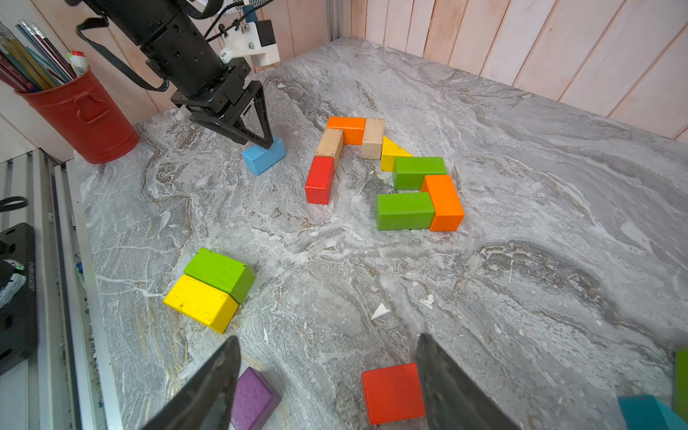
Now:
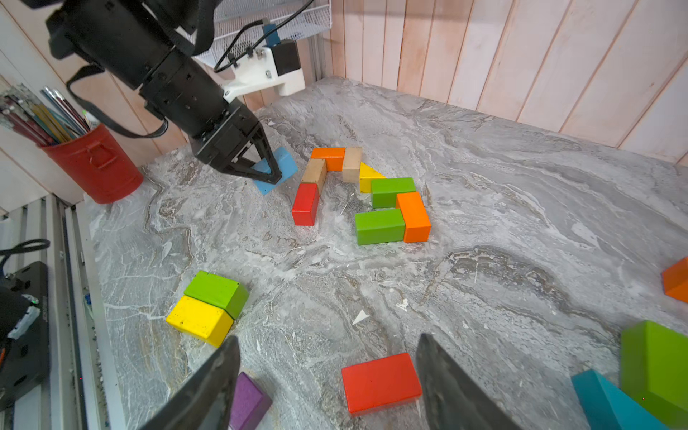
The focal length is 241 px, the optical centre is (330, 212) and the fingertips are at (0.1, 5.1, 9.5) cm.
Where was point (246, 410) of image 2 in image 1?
[253, 412]
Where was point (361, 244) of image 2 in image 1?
[381, 229]
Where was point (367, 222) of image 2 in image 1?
[392, 205]
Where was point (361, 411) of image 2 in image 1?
[383, 423]
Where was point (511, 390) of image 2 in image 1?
[550, 406]
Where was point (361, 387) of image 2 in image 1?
[383, 395]
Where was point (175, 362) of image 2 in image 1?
[174, 346]
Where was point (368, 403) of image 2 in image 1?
[391, 415]
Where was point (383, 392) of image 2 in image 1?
[408, 403]
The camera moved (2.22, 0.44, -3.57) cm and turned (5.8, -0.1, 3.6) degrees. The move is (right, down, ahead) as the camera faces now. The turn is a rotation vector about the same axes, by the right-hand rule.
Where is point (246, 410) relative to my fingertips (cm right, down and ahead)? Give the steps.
In image 1: (253, 412)
Lens distortion: small
Corrected for the turn = (253, 412) rotated by (-5.8, 0.1, -3.6) degrees = (261, 462)
Disparity in y = 462 − 410 = 52 px
Pixels from centre = 462 − 212 = 250 px
Depth = (focal length × move down − pixels from centre × move ahead) ÷ disparity = (241 × 0.44 − 250 × (-3.57)) ÷ 52 = (106.04 − (-892.5)) ÷ 52 = 998.54 ÷ 52 = 19.2 cm
Right of the camera ≈ -6.7 cm
Down from the camera ≈ 14.8 cm
Offset = (right, down, depth) − fingertips = (-6.7, 14.8, 19.2) − (0.1, 5.1, 9.5) = (-6.8, 9.7, 9.7) cm
Is that point where the fingertips would close? no
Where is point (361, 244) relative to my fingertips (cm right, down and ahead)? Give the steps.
In image 1: (381, 229)
Lens distortion: small
Corrected for the turn = (381, 229) rotated by (-5.8, 0.1, -3.6) degrees = (384, 250)
Disparity in x = 384 − 361 = 23 px
Pixels from centre = 384 − 330 = 54 px
Depth = (focal length × move right − pixels from centre × move ahead) ÷ disparity = (241 × 2.22 − 54 × (-3.57)) ÷ 23 = (535.02 − (-192.78)) ÷ 23 = 727.8 ÷ 23 = 31.6 cm
Right of the camera ≈ 4.1 cm
Down from the camera ≈ 4.0 cm
Offset = (right, down, depth) − fingertips = (4.1, 4.0, 31.6) − (0.1, 5.1, 9.5) = (4.0, -1.1, 22.1) cm
Is that point where the fingertips would close? no
